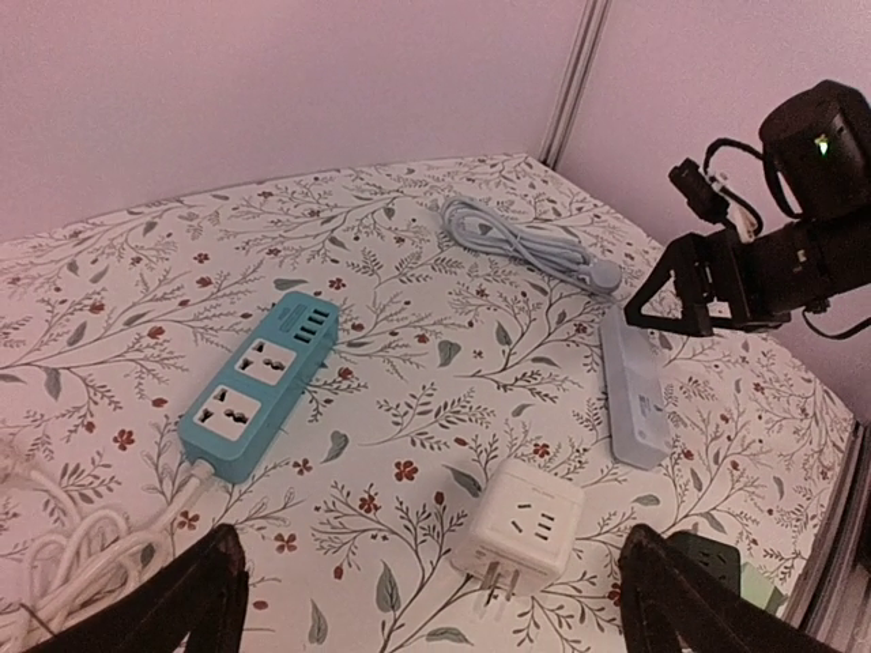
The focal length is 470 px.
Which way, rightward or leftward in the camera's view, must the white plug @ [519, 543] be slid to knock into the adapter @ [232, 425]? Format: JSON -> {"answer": "leftward"}
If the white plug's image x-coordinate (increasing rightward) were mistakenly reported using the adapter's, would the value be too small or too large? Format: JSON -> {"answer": "too small"}
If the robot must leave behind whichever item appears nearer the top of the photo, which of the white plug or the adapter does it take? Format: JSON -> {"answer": "the white plug"}
